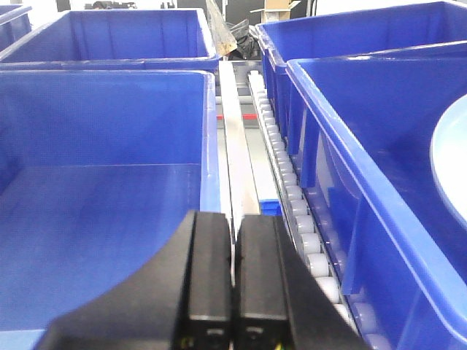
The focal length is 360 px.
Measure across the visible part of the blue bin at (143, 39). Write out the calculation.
True span ≈ 35.9 cm
Edge pixels: (23, 38), (212, 40)
Span in the image = √((212 - 23)² + (40 - 38)²) = 189 px
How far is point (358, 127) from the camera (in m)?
0.627
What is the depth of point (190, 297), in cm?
8.2
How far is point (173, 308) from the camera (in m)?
0.070
